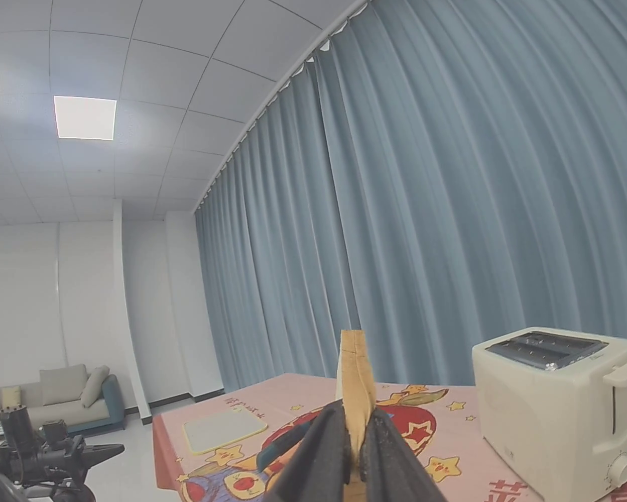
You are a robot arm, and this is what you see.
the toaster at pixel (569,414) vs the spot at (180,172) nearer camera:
toaster at pixel (569,414)
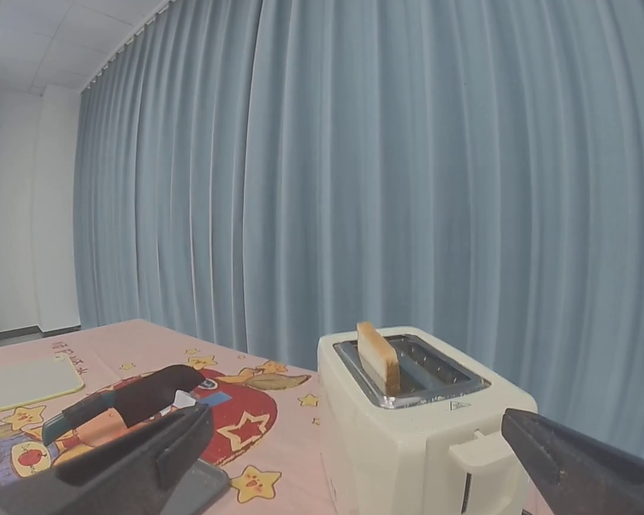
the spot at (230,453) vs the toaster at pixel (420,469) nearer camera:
toaster at pixel (420,469)
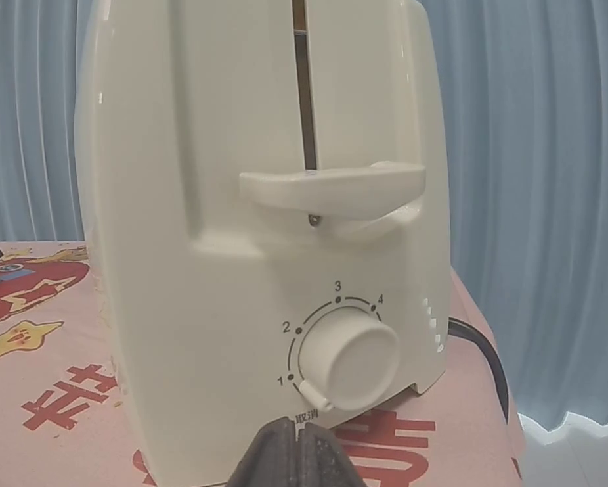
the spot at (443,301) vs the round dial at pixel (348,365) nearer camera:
round dial at pixel (348,365)
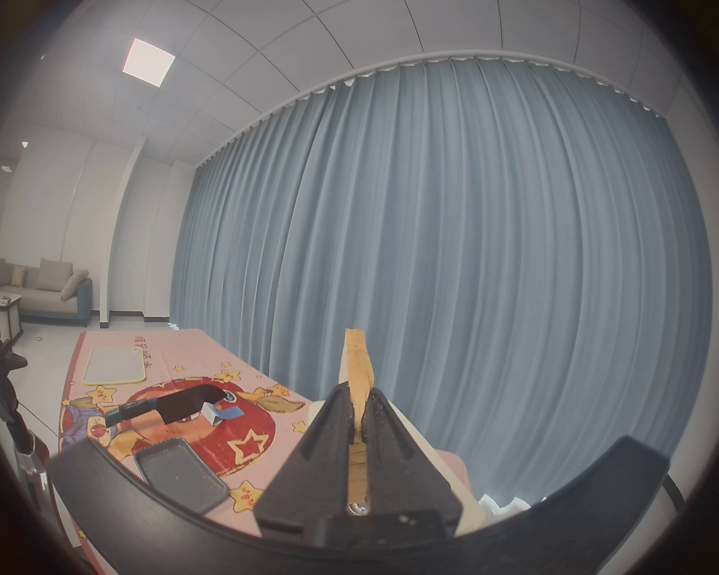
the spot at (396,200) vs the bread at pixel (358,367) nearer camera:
bread at pixel (358,367)
